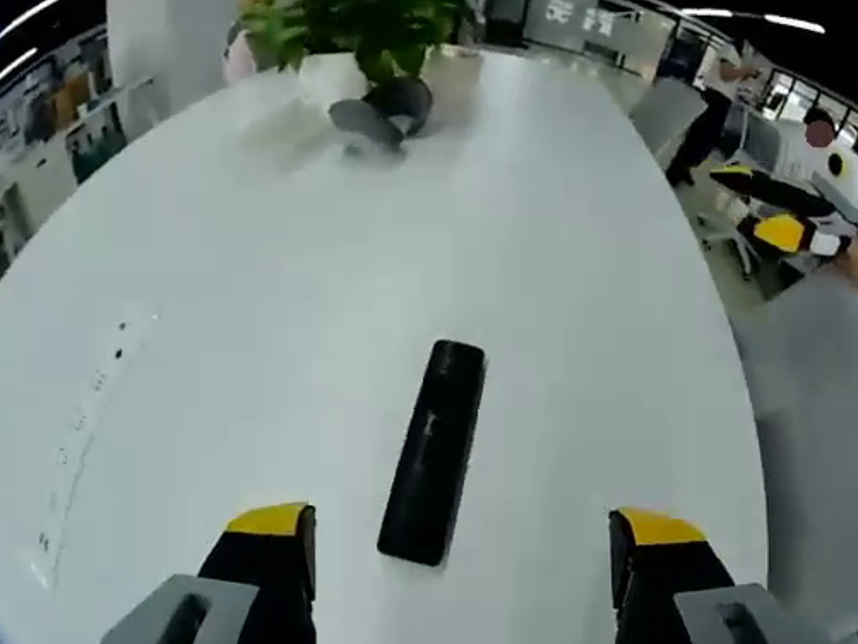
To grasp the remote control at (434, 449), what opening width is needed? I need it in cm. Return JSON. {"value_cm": 4.0}
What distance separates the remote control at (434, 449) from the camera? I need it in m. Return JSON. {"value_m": 0.211}
